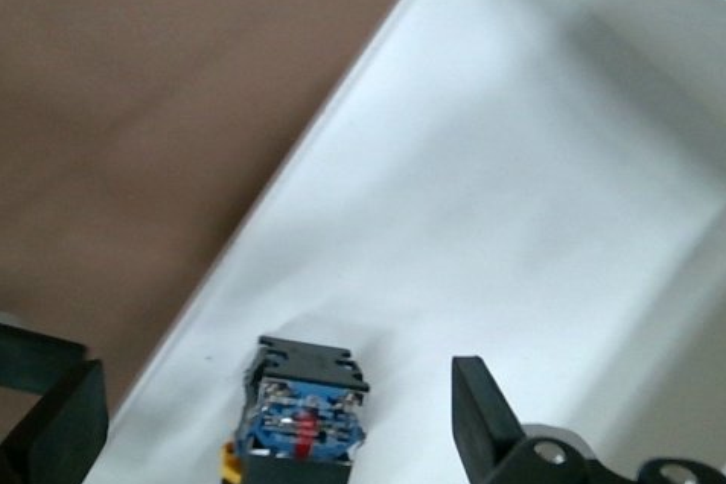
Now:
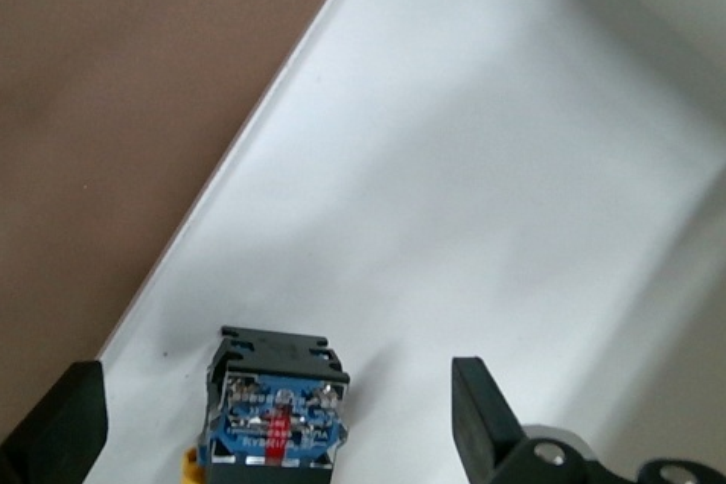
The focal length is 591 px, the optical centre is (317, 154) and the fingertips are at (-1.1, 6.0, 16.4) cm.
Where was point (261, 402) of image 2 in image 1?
[292, 405]
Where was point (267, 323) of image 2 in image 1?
[299, 335]
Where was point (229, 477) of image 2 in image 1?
[262, 468]
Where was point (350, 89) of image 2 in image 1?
[380, 131]
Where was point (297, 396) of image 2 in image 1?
[324, 401]
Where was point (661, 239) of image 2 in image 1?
[664, 269]
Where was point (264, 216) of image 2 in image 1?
[299, 240]
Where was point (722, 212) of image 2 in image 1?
[719, 249]
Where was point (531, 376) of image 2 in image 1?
[545, 379]
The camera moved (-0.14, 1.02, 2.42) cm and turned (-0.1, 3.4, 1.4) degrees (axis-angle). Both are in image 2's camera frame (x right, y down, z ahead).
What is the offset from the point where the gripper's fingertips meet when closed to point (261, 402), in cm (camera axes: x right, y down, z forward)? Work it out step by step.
In image 1: (292, 405)
Lens distortion: small
Without the rotation = (292, 405) rotated by (0.1, -3.4, -1.4) degrees = (263, 406)
Shift in y = 406 − 402 = 4 px, too small to triangulate
Depth by eye ≈ 15.4 cm
Right of the camera = (x − centre x) × depth ÷ focal length = (261 − 317) × 15.4 ÷ 591 = -1.5 cm
Down from the camera = (y − centre y) × depth ÷ focal length = (402 − 154) × 15.4 ÷ 591 = 6.5 cm
Offset = (right, down, depth) − fingertips = (-1.5, 6.5, 15.4) − (-1.1, 6.0, 16.4) = (-0.4, 0.5, -1.0) cm
Would closing now pinch that exact spot? yes
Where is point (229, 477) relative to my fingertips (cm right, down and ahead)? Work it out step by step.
In image 1: (262, 468)
Lens distortion: small
Without the rotation = (262, 468) rotated by (0.1, -3.4, -1.4) degrees = (234, 471)
Shift in y = 471 − 477 = -6 px, too small to triangulate
Depth by eye ≈ 15.1 cm
Right of the camera = (x − centre x) × depth ÷ focal length = (229 − 317) × 15.1 ÷ 591 = -2.2 cm
Down from the camera = (y − centre y) × depth ÷ focal length = (477 − 154) × 15.1 ÷ 591 = 8.3 cm
Offset = (right, down, depth) − fingertips = (-2.2, 8.3, 15.1) − (-1.1, 6.0, 16.4) = (-1.1, 2.3, -1.3) cm
Would closing now pinch that exact spot? no
